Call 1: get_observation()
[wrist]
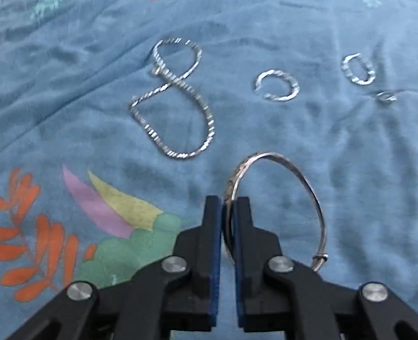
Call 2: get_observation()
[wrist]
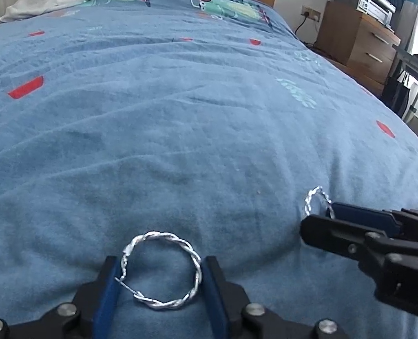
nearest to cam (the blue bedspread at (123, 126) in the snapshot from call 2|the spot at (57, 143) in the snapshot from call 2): The spot at (57, 143) in the snapshot from call 2.
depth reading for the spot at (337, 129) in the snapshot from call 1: 25 cm.
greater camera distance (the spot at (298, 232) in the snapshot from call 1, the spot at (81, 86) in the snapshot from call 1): The spot at (81, 86) in the snapshot from call 1.
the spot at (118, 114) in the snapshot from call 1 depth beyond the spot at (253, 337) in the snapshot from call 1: 8 cm.
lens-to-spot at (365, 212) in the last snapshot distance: 14 cm.
